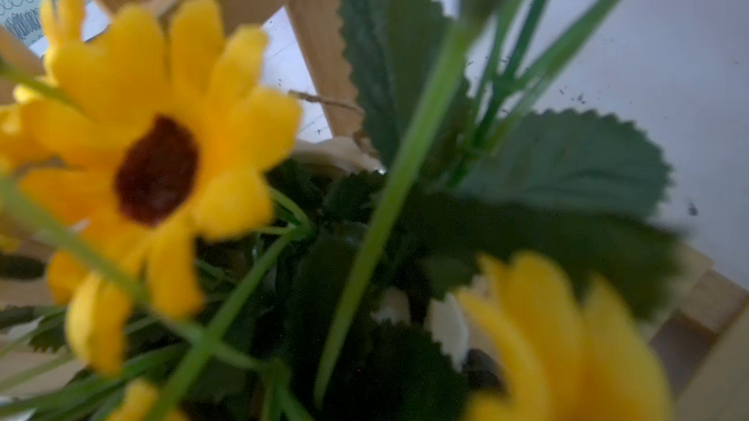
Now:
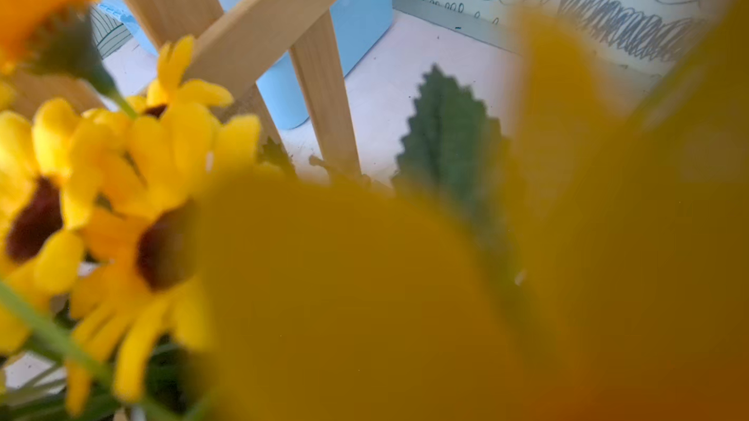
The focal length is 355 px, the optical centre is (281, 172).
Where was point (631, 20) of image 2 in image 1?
out of view
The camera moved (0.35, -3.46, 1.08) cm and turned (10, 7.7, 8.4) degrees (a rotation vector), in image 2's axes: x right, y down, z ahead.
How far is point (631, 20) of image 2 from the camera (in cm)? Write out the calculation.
Match in image 1: out of view, so can't triangulate
Estimated depth ≈ 21.4 cm
